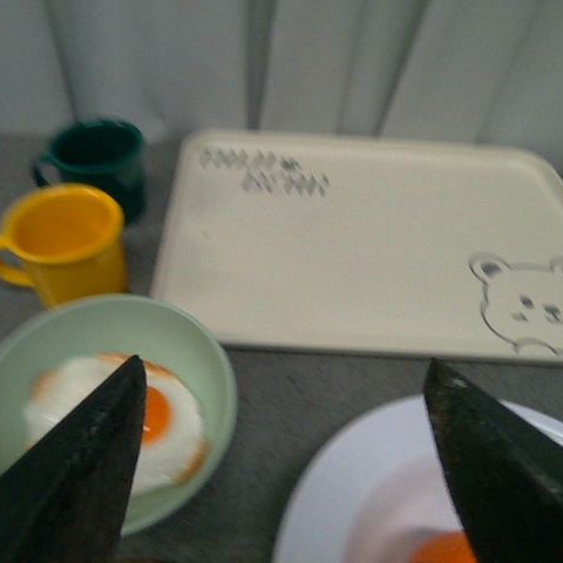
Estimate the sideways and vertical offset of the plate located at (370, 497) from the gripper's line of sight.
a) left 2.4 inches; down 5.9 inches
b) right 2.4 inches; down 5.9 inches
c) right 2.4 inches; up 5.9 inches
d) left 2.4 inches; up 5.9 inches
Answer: b
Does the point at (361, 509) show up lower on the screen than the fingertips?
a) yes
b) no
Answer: a
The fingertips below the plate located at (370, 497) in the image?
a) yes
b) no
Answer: b
